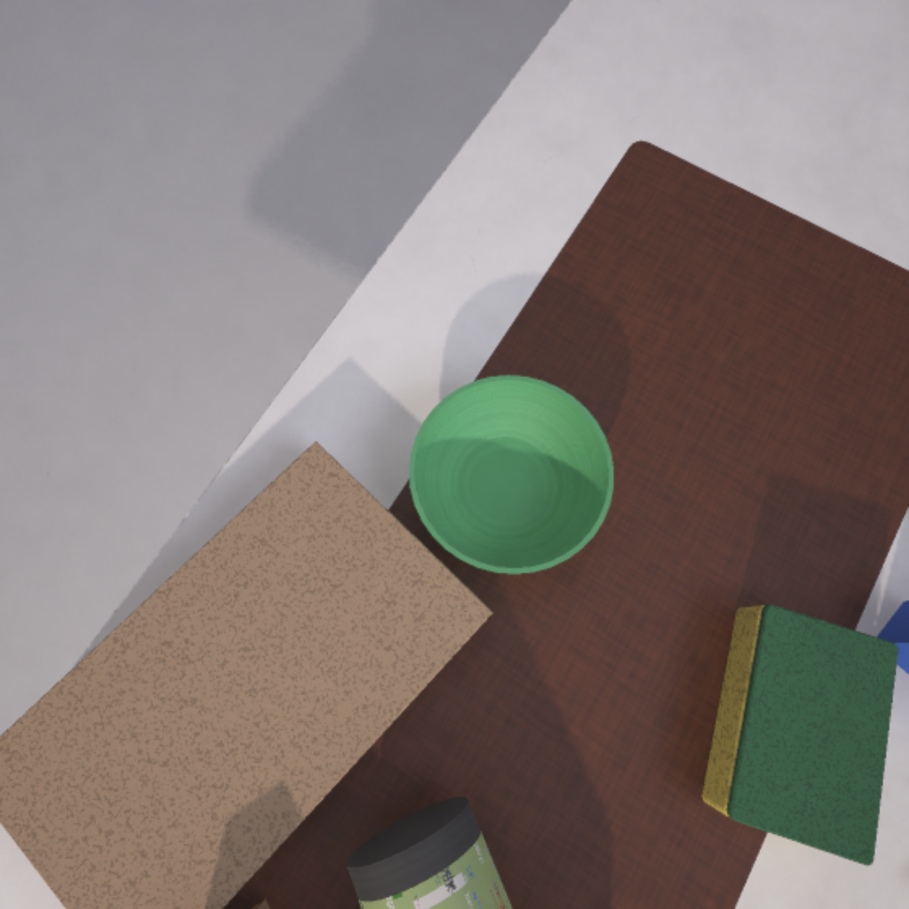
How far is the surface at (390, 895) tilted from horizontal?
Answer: approximately 23°
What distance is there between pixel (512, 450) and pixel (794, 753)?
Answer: approximately 8.7 inches
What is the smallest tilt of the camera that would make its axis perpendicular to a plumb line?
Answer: approximately 74°
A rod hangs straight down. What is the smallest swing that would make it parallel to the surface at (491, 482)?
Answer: approximately 90°
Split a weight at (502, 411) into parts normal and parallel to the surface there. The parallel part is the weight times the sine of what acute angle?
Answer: approximately 49°
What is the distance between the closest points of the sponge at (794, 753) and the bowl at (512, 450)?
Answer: approximately 3.8 inches
